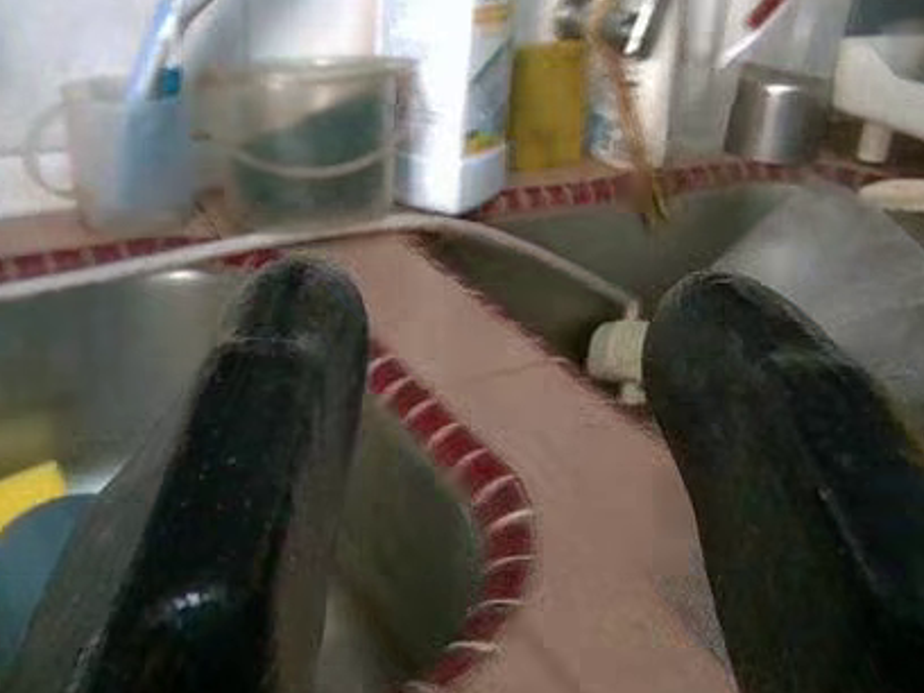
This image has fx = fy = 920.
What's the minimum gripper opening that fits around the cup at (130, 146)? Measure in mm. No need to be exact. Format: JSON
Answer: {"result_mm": 103}
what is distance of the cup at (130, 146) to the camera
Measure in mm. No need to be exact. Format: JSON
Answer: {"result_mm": 497}
